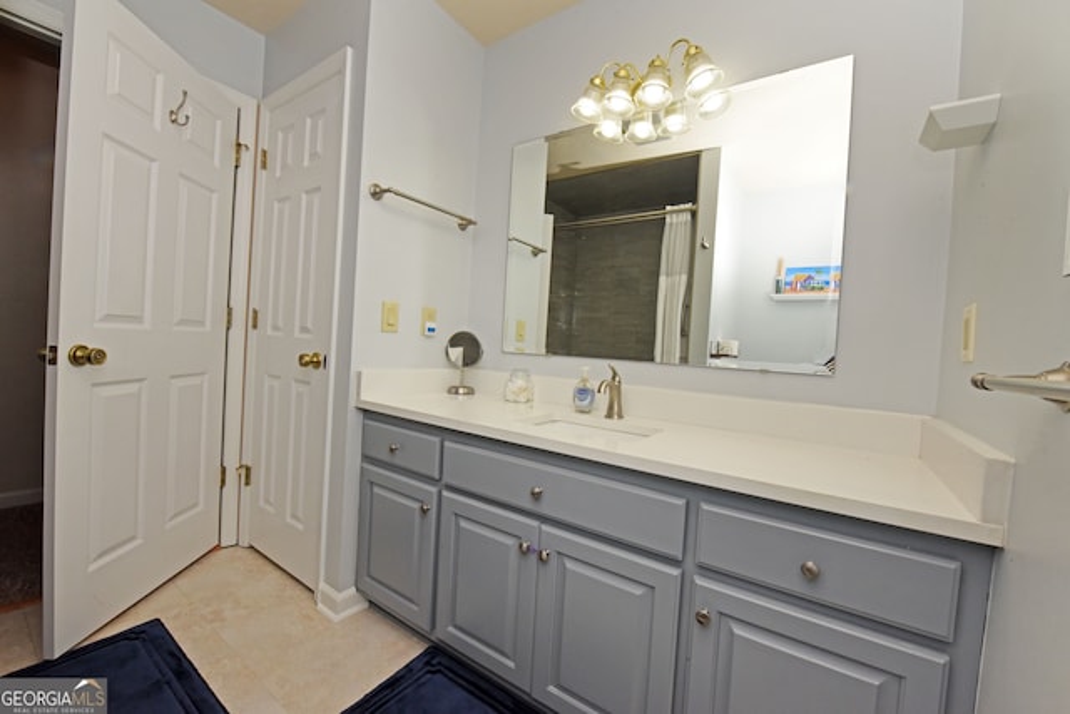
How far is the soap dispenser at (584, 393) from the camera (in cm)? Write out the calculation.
Endpoints: (587, 368), (579, 413)
Physical span ≈ 16.9 cm
Apparent span = sqrt((587 - 579)^2 + (413 - 368)^2) = 46 px
Focal length ≈ 440 px
Distance from the camera = focal length * physical span / apparent span = 440 * 16.9 / 46 = 161.7 cm
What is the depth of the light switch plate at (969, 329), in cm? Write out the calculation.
Endpoints: (970, 304), (967, 362)
Physical span ≈ 12.6 cm
Apparent span = sqrt((970 - 967)^2 + (362 - 304)^2) = 58 px
Distance from the camera = focal length * physical span / apparent span = 440 * 12.6 / 58 = 95.6 cm
